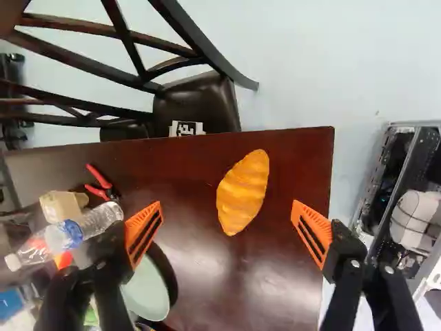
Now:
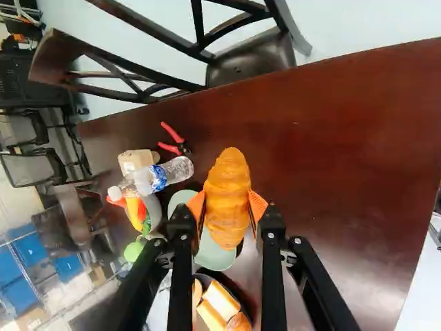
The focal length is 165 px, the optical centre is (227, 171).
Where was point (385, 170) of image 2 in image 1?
[282, 235]
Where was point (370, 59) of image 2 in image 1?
[260, 139]
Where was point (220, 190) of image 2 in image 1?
hidden
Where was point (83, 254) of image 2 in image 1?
[23, 289]
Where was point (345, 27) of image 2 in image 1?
[284, 69]
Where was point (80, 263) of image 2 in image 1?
[20, 298]
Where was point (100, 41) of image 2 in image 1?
hidden
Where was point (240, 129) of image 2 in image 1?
[163, 182]
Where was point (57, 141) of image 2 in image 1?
out of view
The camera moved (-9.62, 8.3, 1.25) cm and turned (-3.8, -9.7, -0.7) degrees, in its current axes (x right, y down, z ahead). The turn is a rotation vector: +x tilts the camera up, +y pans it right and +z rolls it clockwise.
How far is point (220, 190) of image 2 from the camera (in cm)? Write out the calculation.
In image 1: hidden, so can't triangulate
Depth ≈ 17.6 cm
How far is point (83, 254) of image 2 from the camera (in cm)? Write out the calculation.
In image 1: (23, 289)
Lens distortion: too large to triangulate
Depth ≈ 279.1 cm
